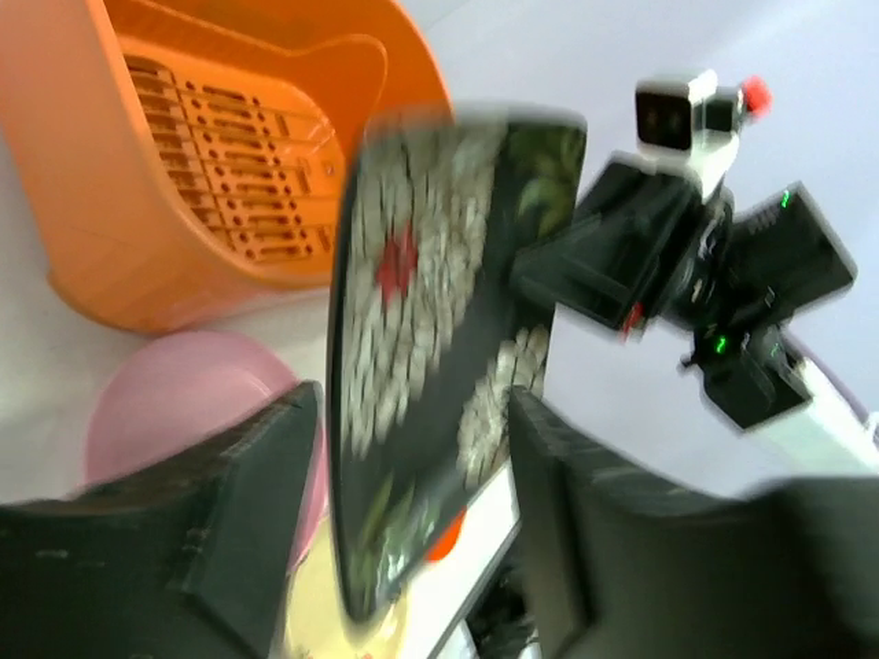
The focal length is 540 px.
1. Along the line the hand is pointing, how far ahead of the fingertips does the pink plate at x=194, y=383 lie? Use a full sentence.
Along the gripper's pointing direction, the pink plate lies ahead of the fingertips by 0.150 metres.
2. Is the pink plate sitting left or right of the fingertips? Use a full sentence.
In the photo, the pink plate is found to the left of the gripper.
